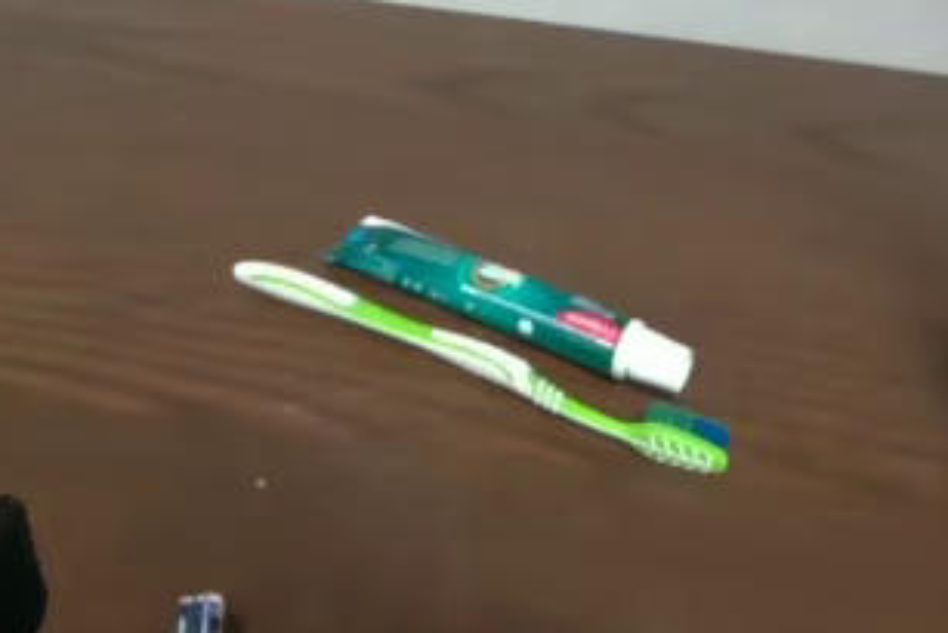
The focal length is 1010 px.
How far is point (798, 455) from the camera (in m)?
0.335
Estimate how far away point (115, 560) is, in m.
0.271
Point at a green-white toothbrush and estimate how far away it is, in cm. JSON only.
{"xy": [677, 440], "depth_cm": 32.3}
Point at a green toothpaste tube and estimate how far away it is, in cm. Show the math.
Pixel: (532, 310)
Opposite edges: (351, 235), (687, 375)
Size in the image = sqrt((687 - 351)**2 + (375 - 235)**2) = 364 px
Real size ~ 13.9 cm
Distance = focal length * real size / size in the image = 1010 * 13.9 / 364 = 38.6 cm
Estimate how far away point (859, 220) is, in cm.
46.7
